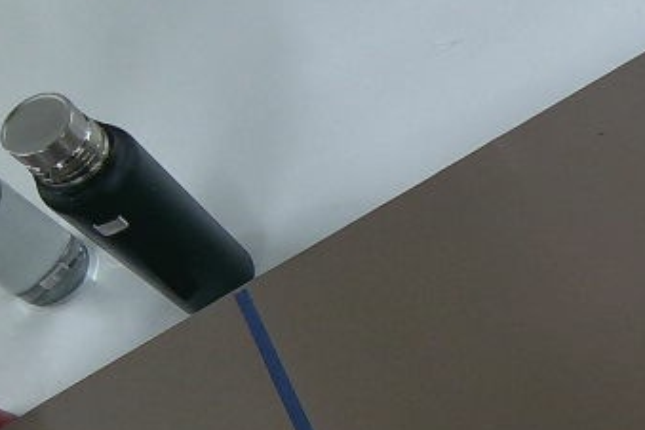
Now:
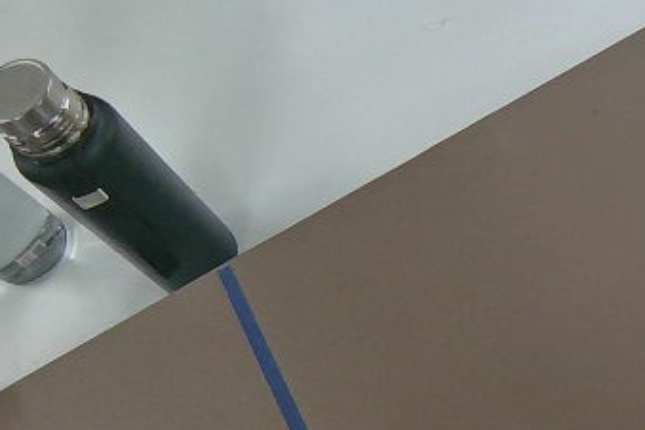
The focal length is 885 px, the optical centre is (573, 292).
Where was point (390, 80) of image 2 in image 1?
[402, 101]
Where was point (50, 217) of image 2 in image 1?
[72, 240]
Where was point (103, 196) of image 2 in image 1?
[123, 224]
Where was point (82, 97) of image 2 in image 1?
[103, 128]
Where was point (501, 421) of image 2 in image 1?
out of view
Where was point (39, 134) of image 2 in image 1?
[61, 165]
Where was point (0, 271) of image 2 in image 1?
[25, 293]
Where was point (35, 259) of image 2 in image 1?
[58, 281]
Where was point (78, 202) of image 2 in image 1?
[99, 230]
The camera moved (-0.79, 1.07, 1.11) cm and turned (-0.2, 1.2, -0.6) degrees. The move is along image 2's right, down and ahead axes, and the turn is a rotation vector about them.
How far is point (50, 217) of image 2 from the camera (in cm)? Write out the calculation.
Same point in image 1: (72, 240)
Lens distortion: small
With the camera's turn undone = (72, 240) rotated by (0.2, -1.2, 0.6) degrees = (48, 231)
Parallax in y = 231 - 217 = 14 px
Pixels from centre = 231 - 292 = -61 px
Depth = (focal length * move down - pixels from centre * move ahead) / parallax = (885 * 1.07 - (-61) * 1.11) / 14 = (946.95 - (-67.71)) / 14 = 1014.66 / 14 = 72.5 cm
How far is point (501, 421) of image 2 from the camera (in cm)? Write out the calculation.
Same point in image 1: out of view, so can't triangulate
Depth by eye ~ 53.9 cm
